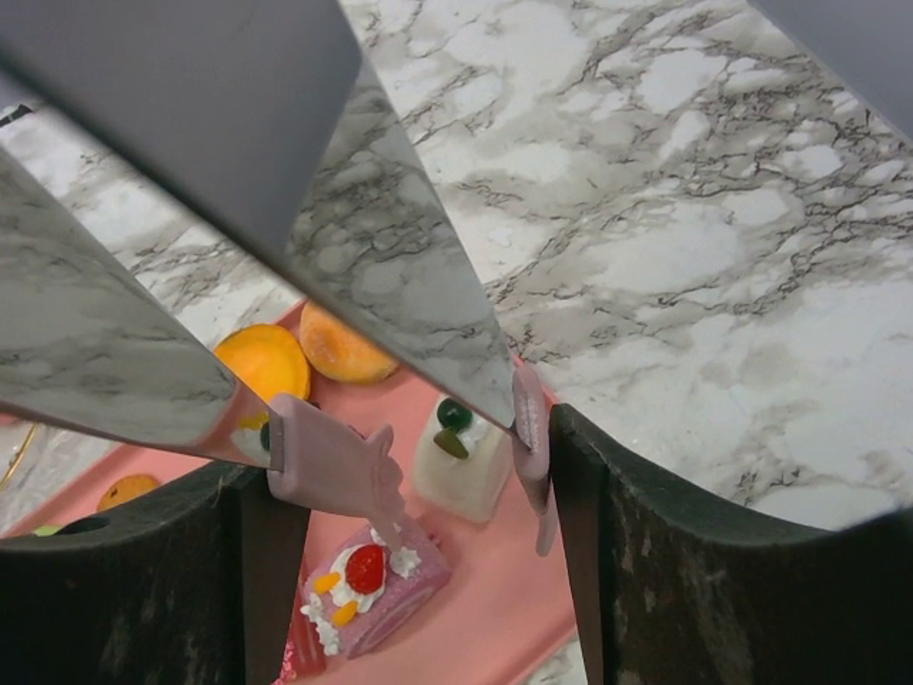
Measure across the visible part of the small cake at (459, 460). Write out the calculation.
Actual span ≈ 4.4 cm
Edges: (418, 441), (505, 481)
Span in the image = √((505 − 418)² + (481 − 441)²) = 96 px
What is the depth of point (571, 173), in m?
0.333
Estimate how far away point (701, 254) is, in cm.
29.8
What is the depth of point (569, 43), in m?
0.372
